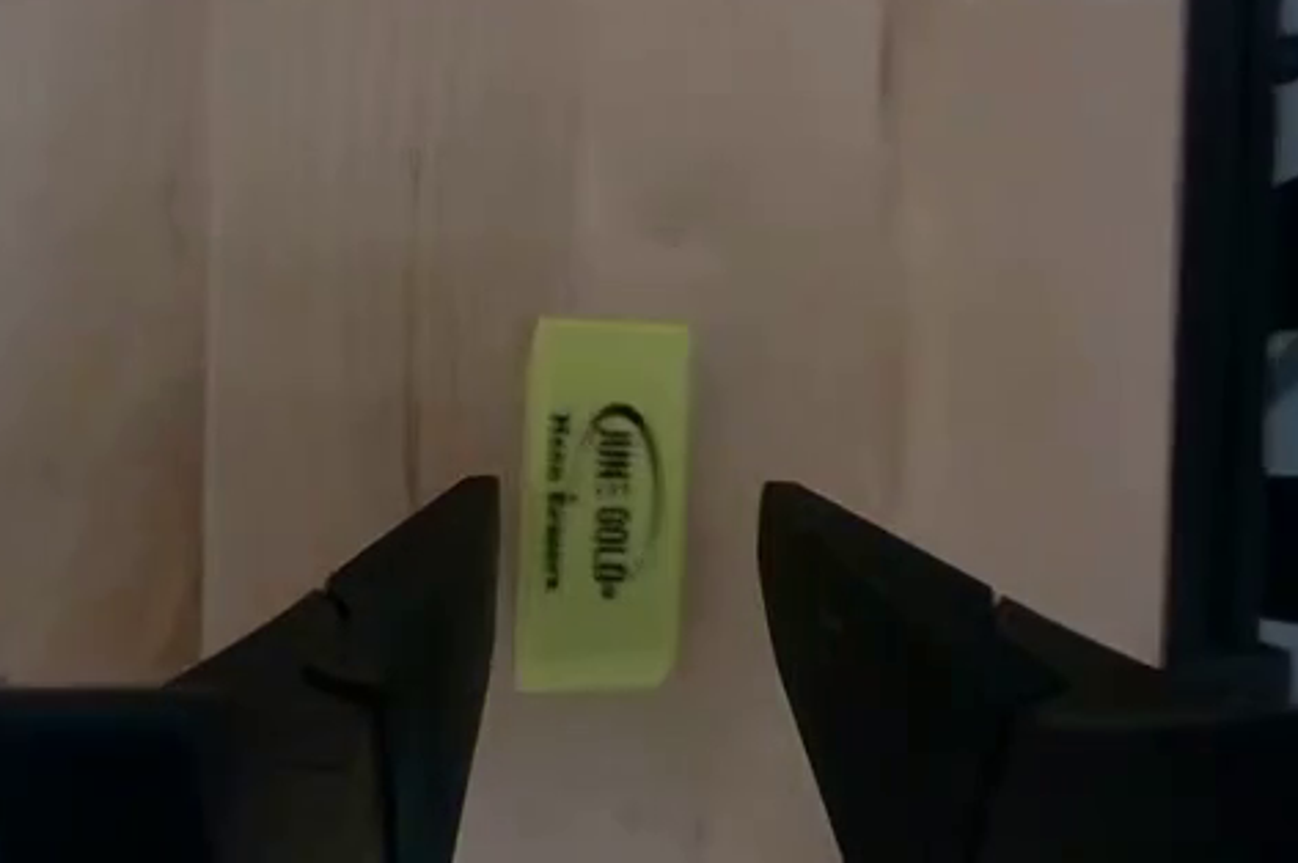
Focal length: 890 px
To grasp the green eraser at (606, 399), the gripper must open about 0.02 m.
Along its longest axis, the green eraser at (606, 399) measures 0.05 m.
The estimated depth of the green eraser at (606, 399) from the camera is 0.12 m.
